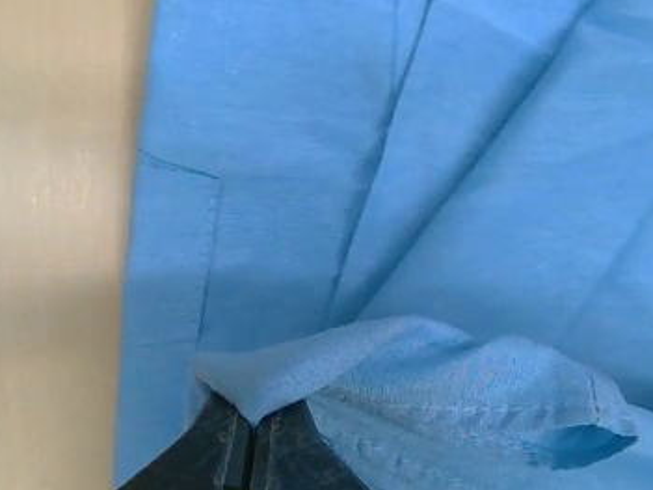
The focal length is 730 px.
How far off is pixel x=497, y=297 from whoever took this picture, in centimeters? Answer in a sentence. The camera sees pixel x=497, y=297 at a depth of 21.2 centimeters.
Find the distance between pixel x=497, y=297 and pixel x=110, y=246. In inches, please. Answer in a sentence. Pixel x=110, y=246 lies at a distance from pixel x=497, y=297 of about 4.4 inches.
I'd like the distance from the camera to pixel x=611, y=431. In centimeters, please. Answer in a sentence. In this image, the depth of pixel x=611, y=431 is roughly 19.6 centimeters.
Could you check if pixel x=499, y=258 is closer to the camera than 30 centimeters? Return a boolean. True
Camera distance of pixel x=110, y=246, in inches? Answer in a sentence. Pixel x=110, y=246 lies at roughly 7.9 inches from the camera.
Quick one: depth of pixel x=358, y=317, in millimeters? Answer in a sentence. Seen from the camera, pixel x=358, y=317 lies at a depth of 206 millimeters.
